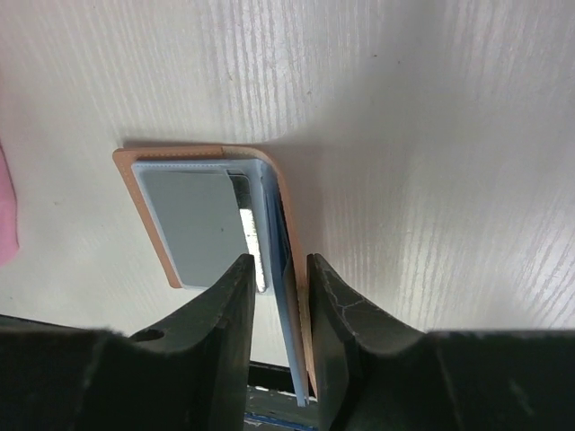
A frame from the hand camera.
Q1. What's the depth of the spot at pixel (205,169) in this frame?
A1. 18.3 cm

Q2. depth of the spot at pixel (506,156)
A2. 15.4 cm

Q3. From the camera, how far is the spot at pixel (241,235)?
A3. 20.4 cm

Q4. What's the z-distance of the spot at pixel (237,30) from the camera?
A4. 14.7 cm

Q5. What is the depth value of the spot at pixel (490,189)?
A5. 16.5 cm

Q6. Depth to the spot at pixel (332,412), please.
A6. 8.4 cm

Q7. Find the distance between the spot at pixel (490,189) and the spot at pixel (237,30).
A7. 12.2 cm

